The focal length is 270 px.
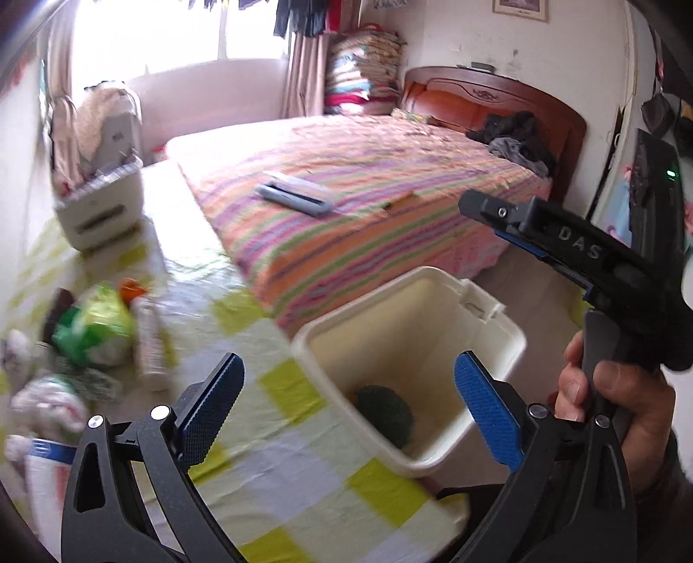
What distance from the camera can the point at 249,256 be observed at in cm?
36.4

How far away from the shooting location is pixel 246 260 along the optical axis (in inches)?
14.25

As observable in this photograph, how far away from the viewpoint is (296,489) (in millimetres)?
146

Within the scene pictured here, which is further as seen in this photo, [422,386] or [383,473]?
[422,386]

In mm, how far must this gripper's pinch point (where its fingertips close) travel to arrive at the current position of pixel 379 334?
199

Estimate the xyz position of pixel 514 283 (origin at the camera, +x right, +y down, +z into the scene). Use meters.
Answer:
(0.811, -0.003, 1.122)

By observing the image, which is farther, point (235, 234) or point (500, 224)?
point (235, 234)

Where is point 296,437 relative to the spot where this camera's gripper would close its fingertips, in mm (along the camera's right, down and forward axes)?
(-39, 82, 47)

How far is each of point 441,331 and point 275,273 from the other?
0.796ft

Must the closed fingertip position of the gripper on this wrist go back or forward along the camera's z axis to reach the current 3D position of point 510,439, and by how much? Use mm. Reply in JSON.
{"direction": "back", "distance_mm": 71}

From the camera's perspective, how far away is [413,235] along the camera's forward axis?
0.506 m

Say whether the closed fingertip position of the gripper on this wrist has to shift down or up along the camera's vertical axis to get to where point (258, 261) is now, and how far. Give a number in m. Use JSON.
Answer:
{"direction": "up", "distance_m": 0.066}

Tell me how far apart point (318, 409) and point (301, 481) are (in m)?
0.062

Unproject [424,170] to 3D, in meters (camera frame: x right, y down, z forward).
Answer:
(0.216, -0.323, 0.692)

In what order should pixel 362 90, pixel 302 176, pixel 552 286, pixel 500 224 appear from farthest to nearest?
pixel 362 90, pixel 552 286, pixel 302 176, pixel 500 224

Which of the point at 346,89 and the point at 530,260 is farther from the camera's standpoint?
the point at 346,89

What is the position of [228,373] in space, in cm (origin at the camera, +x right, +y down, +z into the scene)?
(-4.7, 3.5, 9.3)

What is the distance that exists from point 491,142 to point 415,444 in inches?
67.44

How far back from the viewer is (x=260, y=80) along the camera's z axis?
2.050 metres

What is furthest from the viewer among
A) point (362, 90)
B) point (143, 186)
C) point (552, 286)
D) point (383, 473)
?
point (362, 90)

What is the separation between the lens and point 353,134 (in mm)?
1041

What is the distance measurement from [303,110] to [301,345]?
289.7cm

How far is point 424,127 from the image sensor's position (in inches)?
63.56

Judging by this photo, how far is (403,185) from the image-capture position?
575 mm

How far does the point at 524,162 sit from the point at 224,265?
1539 millimetres

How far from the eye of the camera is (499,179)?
81.6 cm

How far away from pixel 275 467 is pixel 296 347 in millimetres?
108
